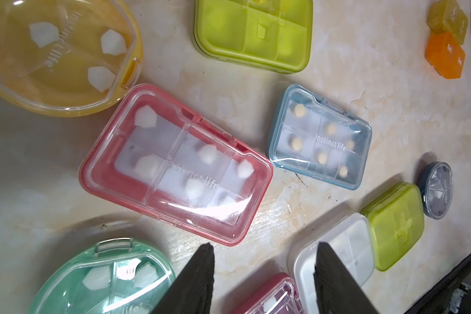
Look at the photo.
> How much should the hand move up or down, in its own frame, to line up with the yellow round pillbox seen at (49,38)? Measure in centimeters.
Up 7.6 centimeters
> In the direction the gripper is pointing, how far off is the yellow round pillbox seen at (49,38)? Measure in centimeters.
7.0 centimeters
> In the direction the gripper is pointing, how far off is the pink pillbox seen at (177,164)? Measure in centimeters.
6.2 centimeters
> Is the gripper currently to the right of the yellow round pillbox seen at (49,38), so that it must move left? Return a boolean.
True
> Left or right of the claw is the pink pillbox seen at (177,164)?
Left
